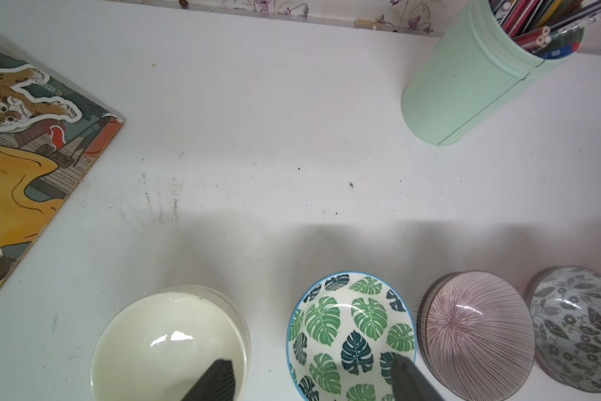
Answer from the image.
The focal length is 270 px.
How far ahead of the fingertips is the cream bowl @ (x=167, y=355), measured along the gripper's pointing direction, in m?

0.103

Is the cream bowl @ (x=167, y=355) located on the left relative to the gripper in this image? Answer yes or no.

yes

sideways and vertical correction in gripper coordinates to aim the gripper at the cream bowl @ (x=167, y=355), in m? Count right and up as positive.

[-0.132, -0.126]

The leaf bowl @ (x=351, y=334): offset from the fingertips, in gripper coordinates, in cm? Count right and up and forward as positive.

[+4.0, -14.8, +14.4]

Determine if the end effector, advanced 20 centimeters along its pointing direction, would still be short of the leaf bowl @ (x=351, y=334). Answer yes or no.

no

